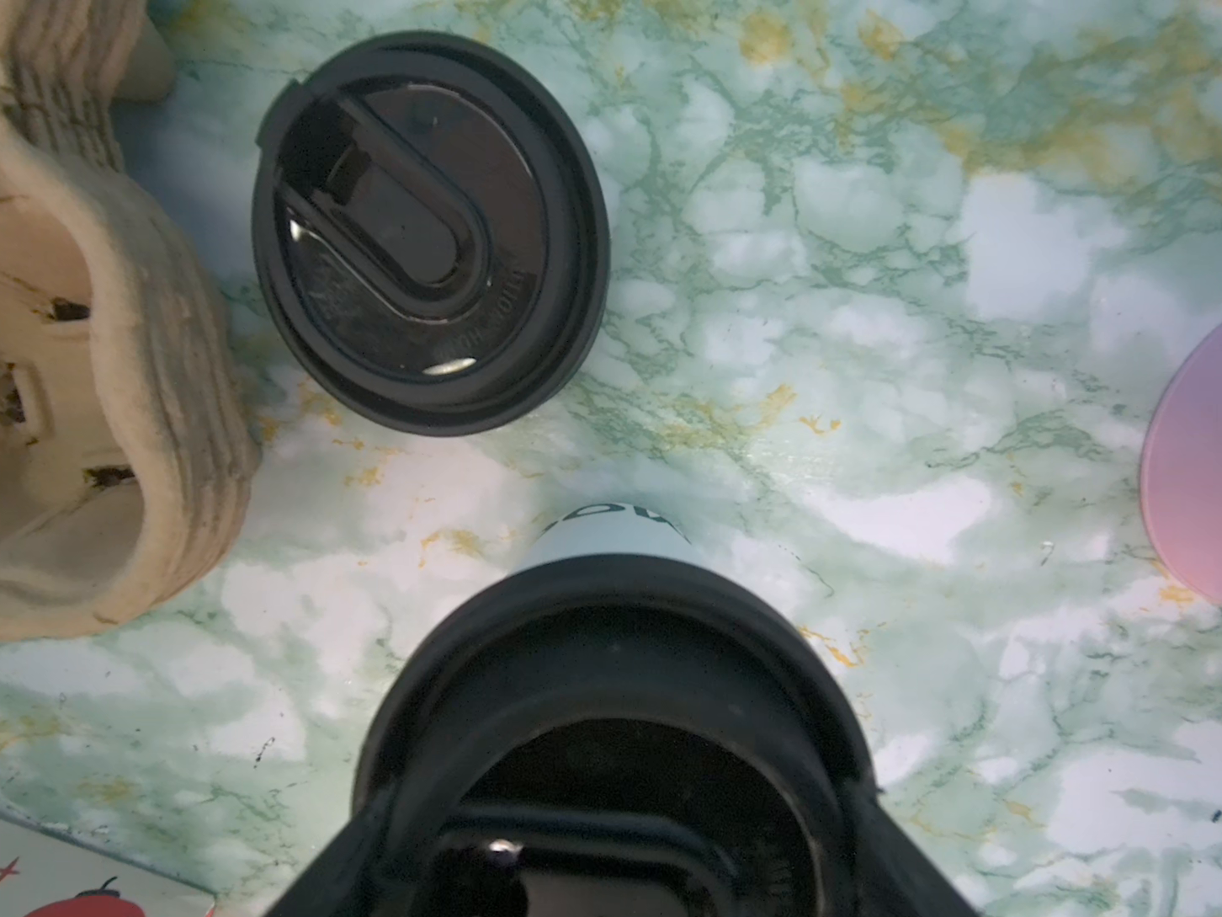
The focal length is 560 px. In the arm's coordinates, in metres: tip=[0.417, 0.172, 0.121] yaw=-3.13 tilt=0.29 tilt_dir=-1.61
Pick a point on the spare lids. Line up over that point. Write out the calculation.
Spare lids: pixel (428, 232)
Spot straight below the gripper: (600, 584)
Gap right in the picture ≈ -0.039 m
Gap up in the picture ≈ 0.097 m
Picture right, in the arm's axes = (cos(yaw), sin(yaw)) = (cos(-3.13), sin(-3.13)) = (-1.000, -0.012)
Picture up, in the arm's axes = (-sin(yaw), cos(yaw)) = (0.012, -1.000)
Move = gap right × picture right + gap up × picture up = -0.039 × (-1.000, -0.012) + 0.097 × (0.012, -1.000) = (0.040, -0.097) m
Target = tip + move = (0.417, 0.172) + (0.040, -0.097) = (0.457, 0.075) m
Distance to move = √(0.040² + (-0.097)²) = 0.105 m
Lined up already (within 0.02 m)? 0.105 ≥ 0.02, so no
